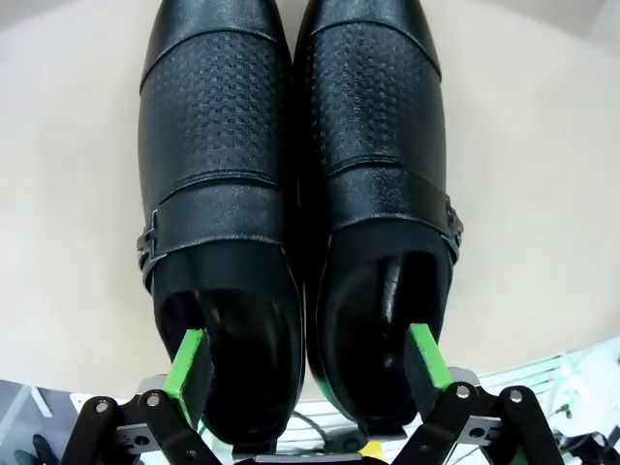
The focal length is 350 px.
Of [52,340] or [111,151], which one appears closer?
[111,151]

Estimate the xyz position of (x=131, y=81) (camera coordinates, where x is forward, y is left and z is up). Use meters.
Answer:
(0.179, 0.108, 0.094)

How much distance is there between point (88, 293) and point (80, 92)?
140mm

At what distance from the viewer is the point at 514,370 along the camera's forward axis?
49.0 cm

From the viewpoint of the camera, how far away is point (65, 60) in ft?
0.55

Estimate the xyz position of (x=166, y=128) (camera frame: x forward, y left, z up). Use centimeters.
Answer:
(14.1, 6.3, 4.8)

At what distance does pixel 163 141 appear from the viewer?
0.462 feet

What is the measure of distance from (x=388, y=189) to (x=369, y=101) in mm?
41

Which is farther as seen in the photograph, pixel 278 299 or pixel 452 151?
pixel 452 151

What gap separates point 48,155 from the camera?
0.605 feet

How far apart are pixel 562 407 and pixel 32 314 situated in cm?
81.4

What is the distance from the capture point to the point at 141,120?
6.11 inches

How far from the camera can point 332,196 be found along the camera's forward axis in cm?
13.9

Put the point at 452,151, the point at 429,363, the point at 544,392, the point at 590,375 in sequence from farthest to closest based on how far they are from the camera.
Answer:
1. the point at 544,392
2. the point at 590,375
3. the point at 452,151
4. the point at 429,363

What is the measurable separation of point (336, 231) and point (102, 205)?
16.1cm

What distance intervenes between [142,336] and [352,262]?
7.36 inches

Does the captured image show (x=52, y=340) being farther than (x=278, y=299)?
Yes

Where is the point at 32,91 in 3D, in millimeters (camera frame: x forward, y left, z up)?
(168, 186, 98)

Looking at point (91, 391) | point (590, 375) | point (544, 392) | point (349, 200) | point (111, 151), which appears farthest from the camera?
point (544, 392)

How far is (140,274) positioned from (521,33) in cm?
32.2

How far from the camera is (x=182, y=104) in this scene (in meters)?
0.14

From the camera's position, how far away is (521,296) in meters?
0.27

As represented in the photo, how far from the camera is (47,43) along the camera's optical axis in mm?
159
